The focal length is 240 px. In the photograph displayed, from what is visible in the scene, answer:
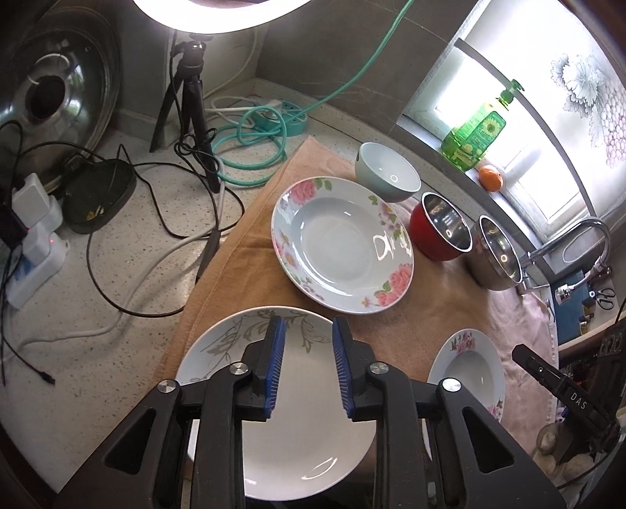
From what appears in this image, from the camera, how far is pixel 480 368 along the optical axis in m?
0.263

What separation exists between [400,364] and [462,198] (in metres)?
0.486

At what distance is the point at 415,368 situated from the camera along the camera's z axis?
0.249 m

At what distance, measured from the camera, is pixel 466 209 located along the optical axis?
0.530m

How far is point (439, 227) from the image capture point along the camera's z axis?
0.359m

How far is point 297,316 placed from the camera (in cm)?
21.0

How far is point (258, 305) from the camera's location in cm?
22.9

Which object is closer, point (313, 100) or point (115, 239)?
point (115, 239)

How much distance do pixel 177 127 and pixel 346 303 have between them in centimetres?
38.0

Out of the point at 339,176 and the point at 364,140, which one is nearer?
the point at 339,176

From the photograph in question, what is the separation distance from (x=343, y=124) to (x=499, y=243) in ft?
1.413

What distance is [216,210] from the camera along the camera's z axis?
0.977ft

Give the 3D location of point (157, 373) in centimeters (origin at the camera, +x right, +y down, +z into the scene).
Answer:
(-13.5, 10.2, 16.6)

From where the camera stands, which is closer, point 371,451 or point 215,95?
point 371,451

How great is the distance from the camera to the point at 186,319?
194mm

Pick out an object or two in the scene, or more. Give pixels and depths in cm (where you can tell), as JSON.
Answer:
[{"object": "leaf-pattern plate", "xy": [274, 442], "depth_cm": 17.1}, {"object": "big rose plate", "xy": [342, 244], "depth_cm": 29.2}, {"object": "tabletop", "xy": [98, 314]}]

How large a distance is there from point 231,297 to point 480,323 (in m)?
0.381

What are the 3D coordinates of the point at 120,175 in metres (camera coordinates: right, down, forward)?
(-0.277, -0.124, 0.258)
